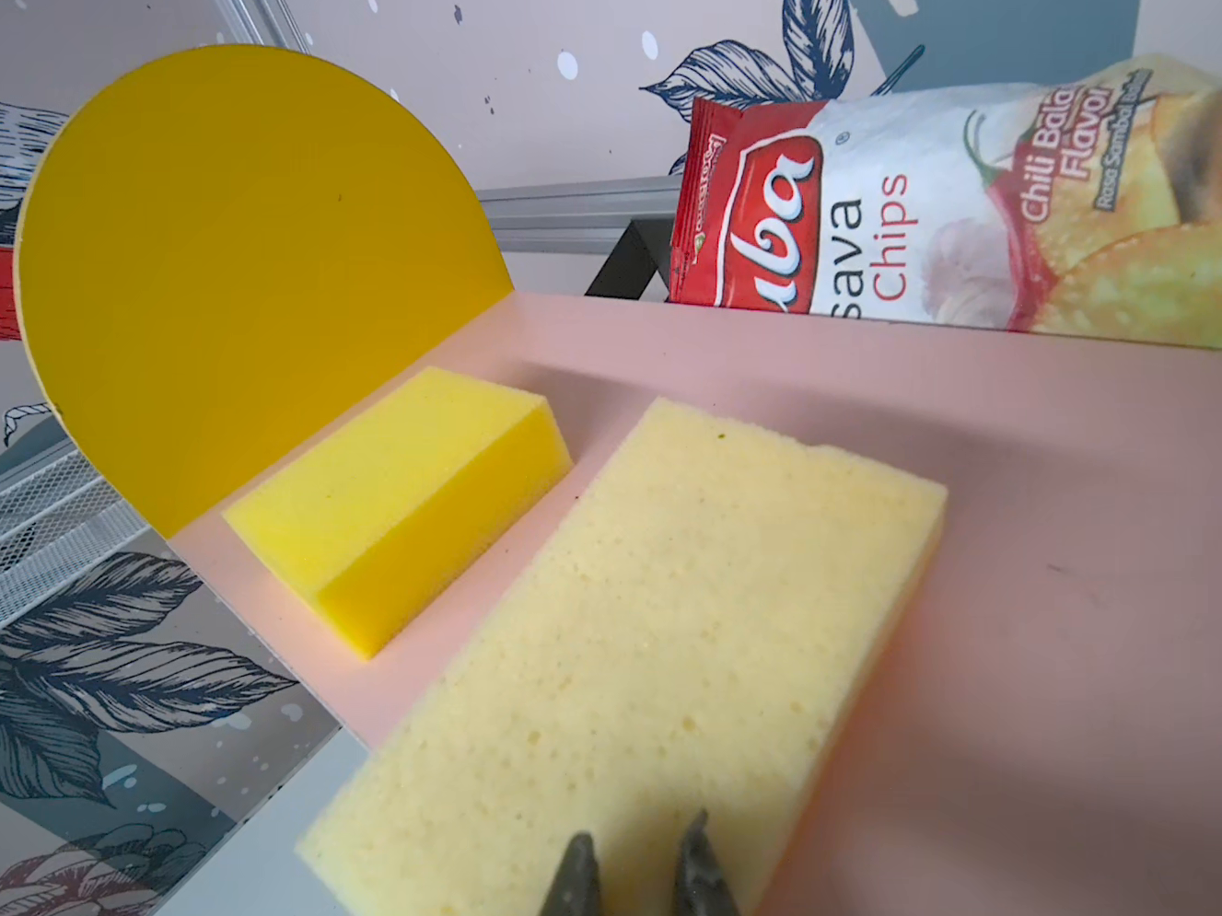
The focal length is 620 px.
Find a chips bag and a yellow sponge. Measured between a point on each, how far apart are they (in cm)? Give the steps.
Chips bag: pixel (1144, 205), depth ≈ 17.4 cm
Yellow sponge: pixel (401, 497), depth ≈ 17.5 cm
Offset across the image ≈ 22.2 cm
Depth offset = 17.5 - 17.4 = 0.1 cm
Total distance = sqrt(offset across the image^2 + depth offset^2) = sqrt(22.2^2 + 0.1^2) = 22.2 cm
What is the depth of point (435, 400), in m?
0.212
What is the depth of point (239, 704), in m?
0.688
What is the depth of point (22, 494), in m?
0.486
